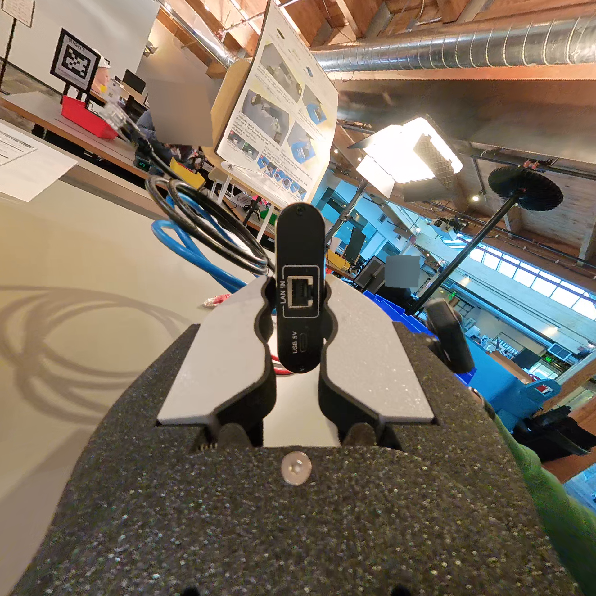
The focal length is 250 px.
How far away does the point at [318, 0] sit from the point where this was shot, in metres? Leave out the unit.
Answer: 3.429
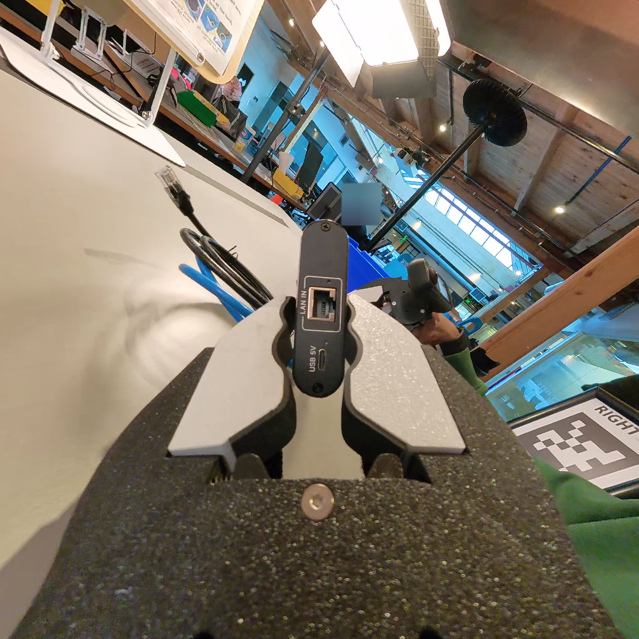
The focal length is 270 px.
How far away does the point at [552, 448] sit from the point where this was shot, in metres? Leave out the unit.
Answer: 0.587
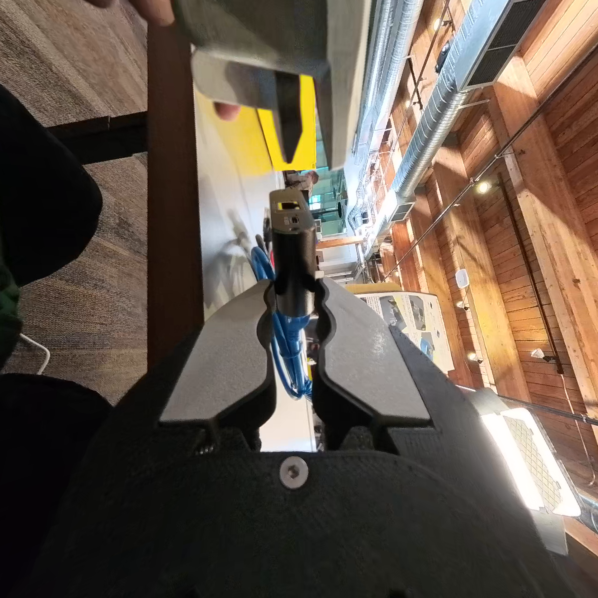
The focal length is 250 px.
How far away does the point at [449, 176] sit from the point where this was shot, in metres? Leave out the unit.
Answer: 3.817
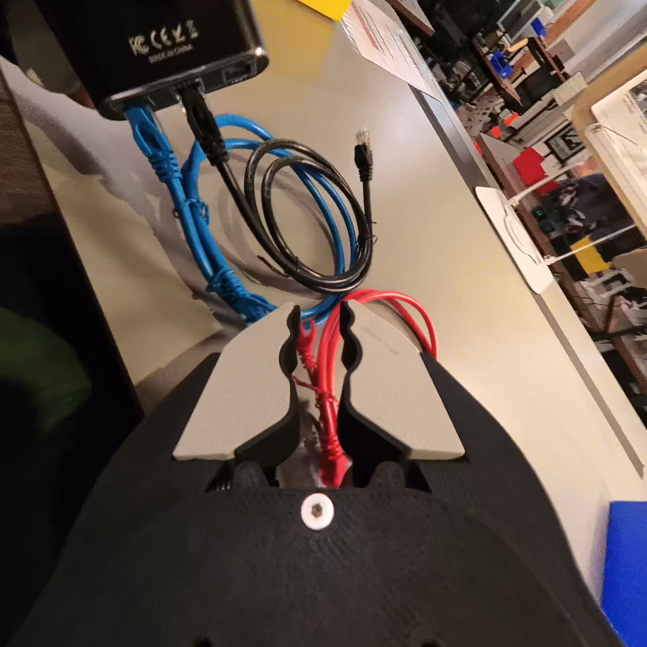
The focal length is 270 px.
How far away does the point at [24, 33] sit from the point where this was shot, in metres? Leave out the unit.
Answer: 0.114
